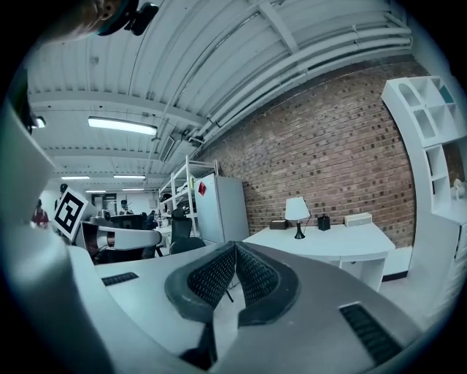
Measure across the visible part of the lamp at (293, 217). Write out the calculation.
Real span ~ 17.1 cm
Endpoints: (285, 217), (306, 217)
Span in pixels = 306 - 285 = 21 px
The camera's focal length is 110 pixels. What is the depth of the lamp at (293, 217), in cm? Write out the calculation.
Distance from the camera = focal length * real span / span in pixels = 110 * 17.1 / 21 = 89.6 cm
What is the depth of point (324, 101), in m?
0.886
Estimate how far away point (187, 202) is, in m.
2.152
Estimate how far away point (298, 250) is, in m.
0.678
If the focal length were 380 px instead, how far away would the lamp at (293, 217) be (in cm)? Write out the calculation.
Distance from the camera = focal length * real span / span in pixels = 380 * 17.1 / 21 = 309.4 cm
